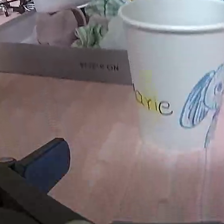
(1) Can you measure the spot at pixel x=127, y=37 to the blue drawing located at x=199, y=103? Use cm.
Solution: about 5.6 centimeters
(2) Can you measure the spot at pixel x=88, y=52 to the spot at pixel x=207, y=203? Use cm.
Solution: about 16.9 centimeters
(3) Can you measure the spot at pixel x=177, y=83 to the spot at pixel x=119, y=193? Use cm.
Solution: about 7.0 centimeters
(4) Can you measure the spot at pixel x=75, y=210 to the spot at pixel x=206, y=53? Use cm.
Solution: about 11.0 centimeters
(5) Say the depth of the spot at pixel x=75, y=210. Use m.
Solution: about 0.159 meters
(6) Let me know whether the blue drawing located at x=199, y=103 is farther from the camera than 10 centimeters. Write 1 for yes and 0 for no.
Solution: 1
